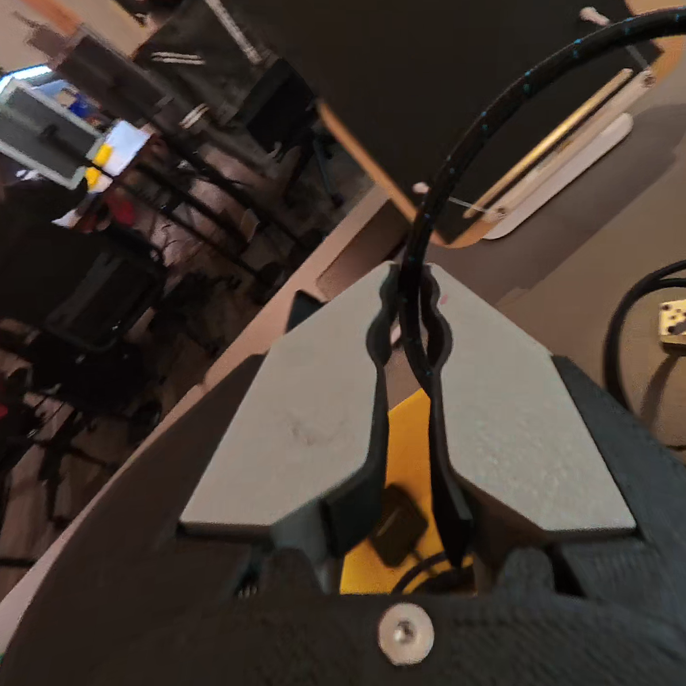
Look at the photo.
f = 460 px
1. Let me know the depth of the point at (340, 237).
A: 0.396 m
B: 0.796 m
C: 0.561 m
B
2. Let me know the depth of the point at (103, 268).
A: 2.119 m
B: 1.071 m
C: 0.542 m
A
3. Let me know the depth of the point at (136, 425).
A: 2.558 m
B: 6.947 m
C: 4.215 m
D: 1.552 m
A
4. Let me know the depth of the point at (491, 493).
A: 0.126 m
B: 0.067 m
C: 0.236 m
B
